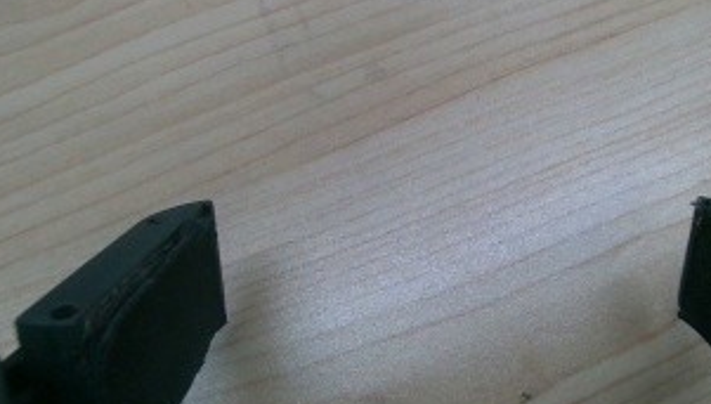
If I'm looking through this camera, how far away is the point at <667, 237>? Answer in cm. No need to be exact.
Approximately 11 cm.
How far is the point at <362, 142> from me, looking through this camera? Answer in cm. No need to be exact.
About 12 cm.
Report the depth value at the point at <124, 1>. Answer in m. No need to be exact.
0.14 m from the camera.
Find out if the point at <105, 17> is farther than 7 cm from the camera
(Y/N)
Y.
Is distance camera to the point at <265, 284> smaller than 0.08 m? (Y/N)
N.
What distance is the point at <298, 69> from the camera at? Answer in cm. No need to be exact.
Approximately 13 cm.
